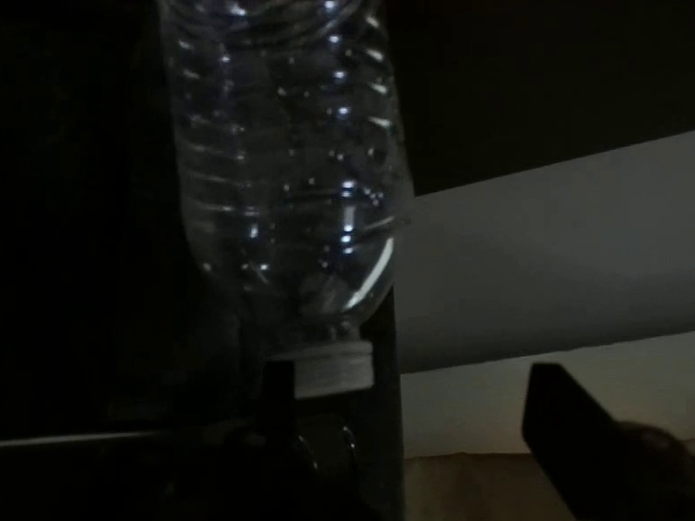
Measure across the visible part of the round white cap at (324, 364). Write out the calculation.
Real size: about 1.4 cm
Edges: (321, 344), (329, 395)
Size in the image = sqrt((329 - 321)^2 + (395 - 344)^2) = 52 px
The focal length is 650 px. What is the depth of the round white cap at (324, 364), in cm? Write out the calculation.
Distance from the camera = focal length * real size / size in the image = 650 * 1.4 / 52 = 17.5 cm
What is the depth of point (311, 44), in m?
0.185
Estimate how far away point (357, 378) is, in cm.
17.3
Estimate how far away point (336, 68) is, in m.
0.183
